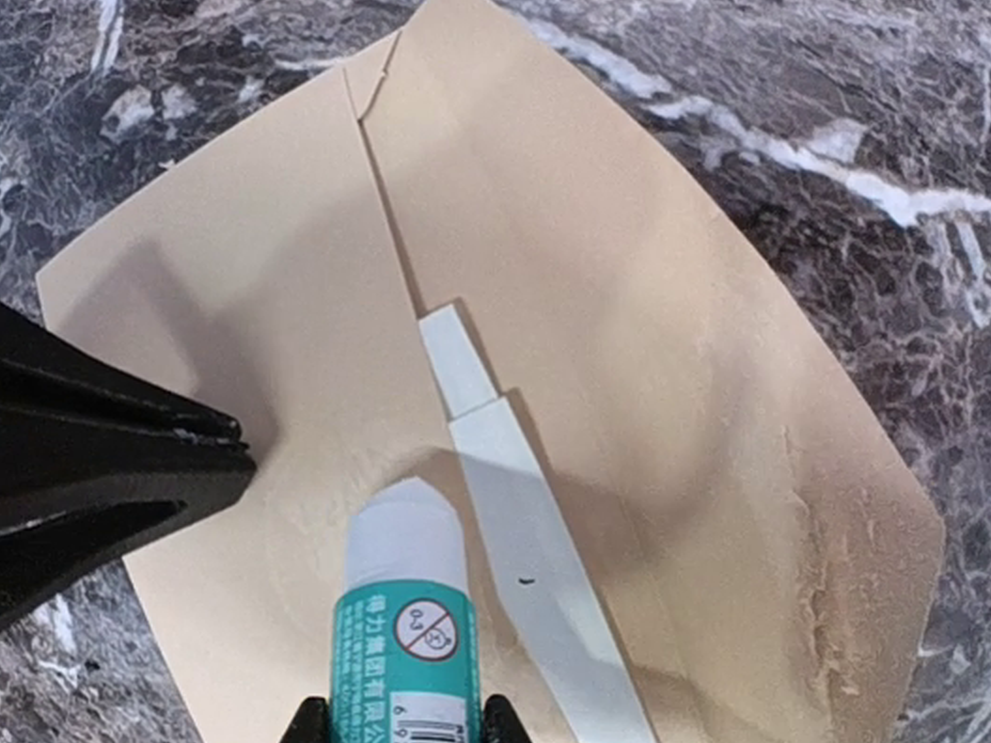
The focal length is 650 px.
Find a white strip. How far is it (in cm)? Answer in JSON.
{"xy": [542, 584], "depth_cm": 11.3}
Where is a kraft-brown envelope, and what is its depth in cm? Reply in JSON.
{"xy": [664, 320], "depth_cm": 10.4}
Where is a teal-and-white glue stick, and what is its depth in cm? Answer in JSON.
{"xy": [405, 640], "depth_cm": 8.6}
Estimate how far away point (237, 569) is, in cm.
13.0
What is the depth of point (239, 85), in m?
0.13
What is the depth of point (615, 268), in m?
0.11
